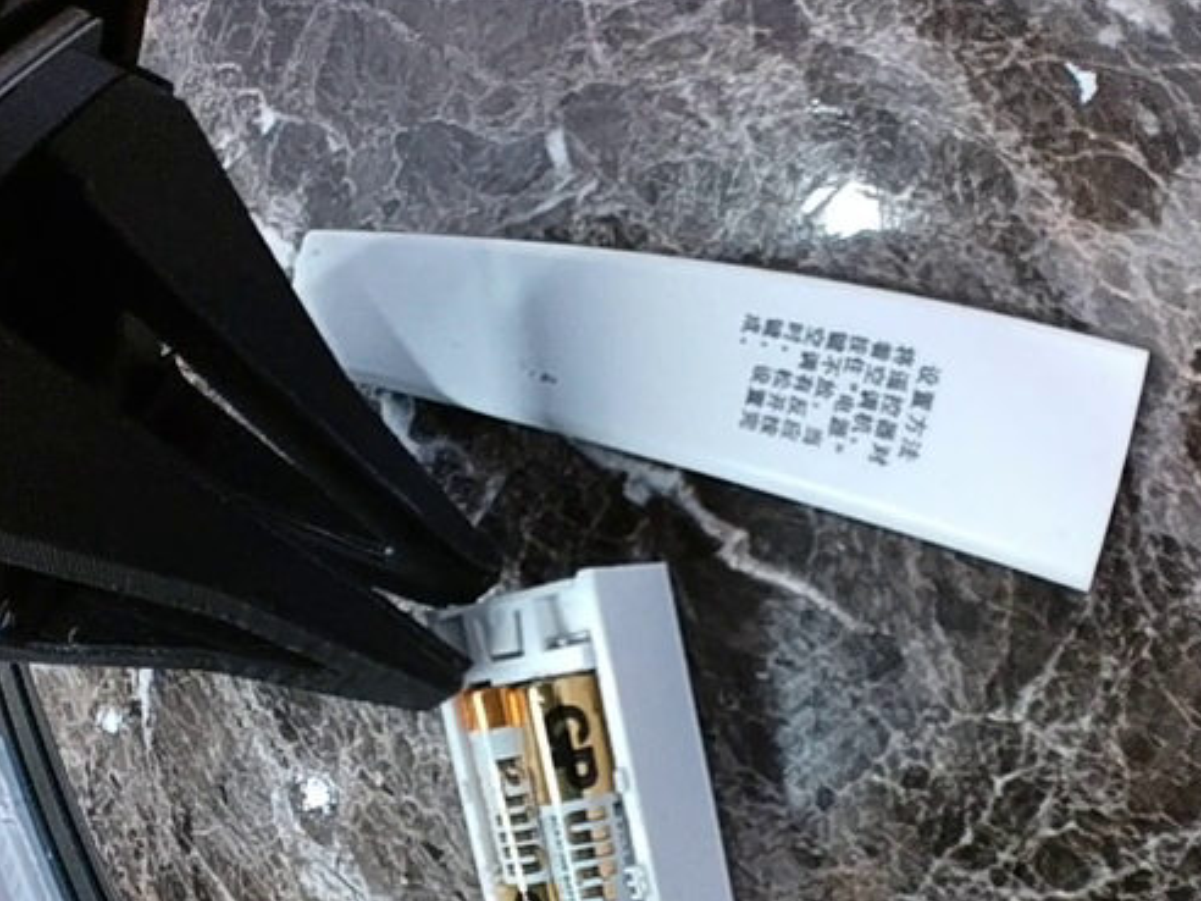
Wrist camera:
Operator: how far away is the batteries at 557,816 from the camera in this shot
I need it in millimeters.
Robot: 101 millimeters
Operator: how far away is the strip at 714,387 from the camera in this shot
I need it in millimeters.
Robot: 108 millimeters
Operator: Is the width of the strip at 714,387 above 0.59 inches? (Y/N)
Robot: Y
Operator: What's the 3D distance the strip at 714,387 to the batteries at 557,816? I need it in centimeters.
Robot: 5.9 centimeters
